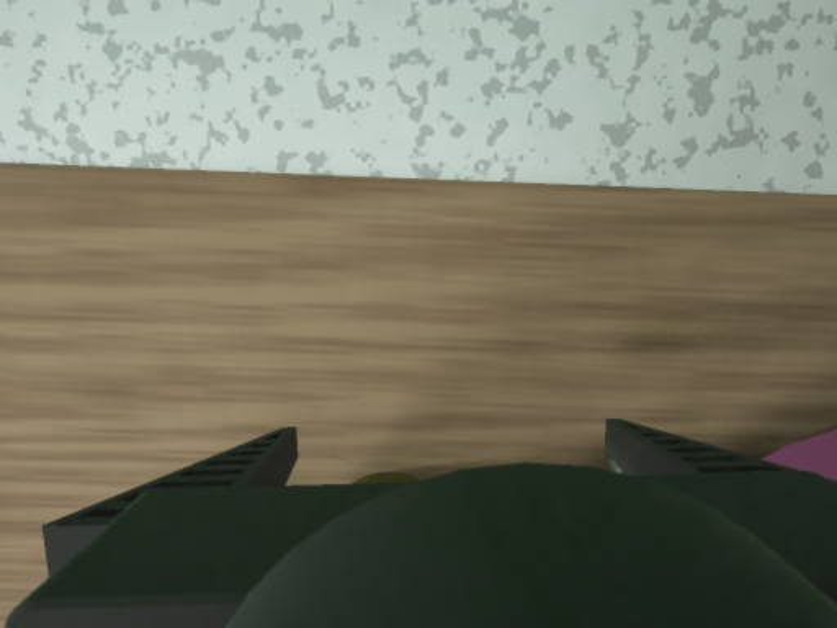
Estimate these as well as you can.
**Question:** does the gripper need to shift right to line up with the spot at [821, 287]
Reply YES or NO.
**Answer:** YES.

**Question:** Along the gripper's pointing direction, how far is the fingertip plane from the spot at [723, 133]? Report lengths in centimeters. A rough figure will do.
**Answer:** Around 6 cm.

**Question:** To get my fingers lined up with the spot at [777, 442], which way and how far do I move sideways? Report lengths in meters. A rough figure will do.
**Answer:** Right: 0.15 m.

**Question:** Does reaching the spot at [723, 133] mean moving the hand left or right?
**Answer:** Right.

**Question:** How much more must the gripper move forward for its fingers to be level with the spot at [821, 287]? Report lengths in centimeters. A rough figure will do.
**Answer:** Around 6 cm.

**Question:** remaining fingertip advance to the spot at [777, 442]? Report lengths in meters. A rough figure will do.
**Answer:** Around 0.07 m.

